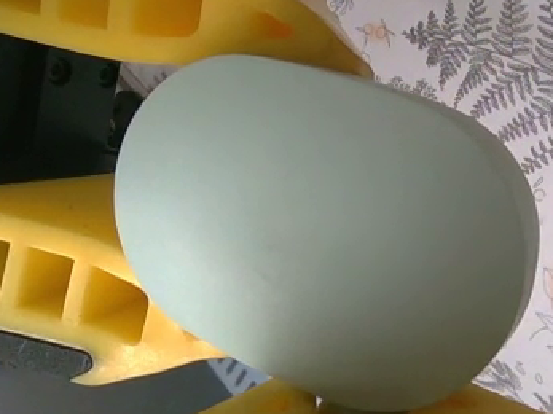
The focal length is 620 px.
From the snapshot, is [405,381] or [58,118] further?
[58,118]

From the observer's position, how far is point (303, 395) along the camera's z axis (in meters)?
0.084

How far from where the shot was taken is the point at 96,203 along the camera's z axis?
0.381 ft

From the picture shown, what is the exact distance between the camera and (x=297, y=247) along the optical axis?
7.6 cm

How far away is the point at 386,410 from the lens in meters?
0.081

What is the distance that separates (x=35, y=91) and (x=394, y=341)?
0.105m

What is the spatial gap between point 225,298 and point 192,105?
0.084 ft

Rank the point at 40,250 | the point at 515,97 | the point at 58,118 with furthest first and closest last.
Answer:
the point at 515,97, the point at 58,118, the point at 40,250

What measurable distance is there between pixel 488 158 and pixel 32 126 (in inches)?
4.36

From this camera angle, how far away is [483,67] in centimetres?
31.3

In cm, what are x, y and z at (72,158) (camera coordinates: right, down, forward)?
(-4.6, -1.1, 14.7)

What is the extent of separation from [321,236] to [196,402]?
1.516ft

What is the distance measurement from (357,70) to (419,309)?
0.128ft

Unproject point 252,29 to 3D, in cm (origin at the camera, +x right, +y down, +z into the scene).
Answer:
(-0.3, -2.6, 9.0)

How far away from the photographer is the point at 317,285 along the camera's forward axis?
7.6 centimetres

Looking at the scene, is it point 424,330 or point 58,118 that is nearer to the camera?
point 424,330

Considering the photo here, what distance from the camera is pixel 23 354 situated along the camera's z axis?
10.9 cm

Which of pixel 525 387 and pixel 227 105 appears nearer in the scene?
pixel 227 105

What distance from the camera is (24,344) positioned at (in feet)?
0.355

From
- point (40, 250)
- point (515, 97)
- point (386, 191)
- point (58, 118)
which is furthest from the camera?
point (515, 97)

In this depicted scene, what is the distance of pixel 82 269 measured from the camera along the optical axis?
0.338 feet

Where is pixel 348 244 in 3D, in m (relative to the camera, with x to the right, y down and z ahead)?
(0.008, 0.004, 0.073)
